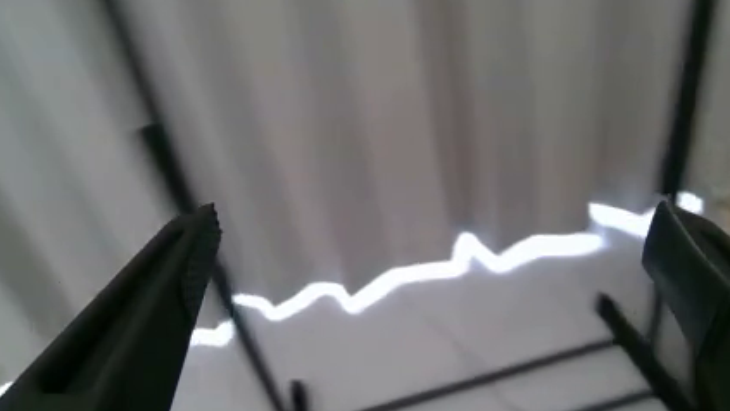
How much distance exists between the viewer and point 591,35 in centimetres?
114.9

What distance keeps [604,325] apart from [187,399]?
0.934 metres

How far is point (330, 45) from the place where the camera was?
1101 millimetres

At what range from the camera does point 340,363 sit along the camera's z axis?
1.247 meters

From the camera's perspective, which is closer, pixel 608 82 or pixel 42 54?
pixel 42 54

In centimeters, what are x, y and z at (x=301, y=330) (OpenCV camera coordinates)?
(-15.1, 30.1, 133.9)

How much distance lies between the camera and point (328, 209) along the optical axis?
1259 millimetres

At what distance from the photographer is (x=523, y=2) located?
1.105 meters

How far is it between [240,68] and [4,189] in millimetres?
523

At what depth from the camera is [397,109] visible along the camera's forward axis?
1177mm

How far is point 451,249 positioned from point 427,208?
0.448 feet

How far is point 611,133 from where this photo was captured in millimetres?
1266

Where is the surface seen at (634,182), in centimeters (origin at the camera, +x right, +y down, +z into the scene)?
(66.7, -5.7, 136.4)

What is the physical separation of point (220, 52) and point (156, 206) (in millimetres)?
352

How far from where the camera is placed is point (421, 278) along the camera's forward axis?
138.2 centimetres

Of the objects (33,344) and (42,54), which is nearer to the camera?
(42,54)

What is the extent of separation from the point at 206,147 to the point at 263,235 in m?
0.234

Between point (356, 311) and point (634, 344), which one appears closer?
point (634, 344)

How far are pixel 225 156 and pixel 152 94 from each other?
0.181 metres

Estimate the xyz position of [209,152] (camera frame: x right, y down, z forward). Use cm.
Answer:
(-31.8, -10.7, 117.7)

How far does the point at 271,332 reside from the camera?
1348 mm
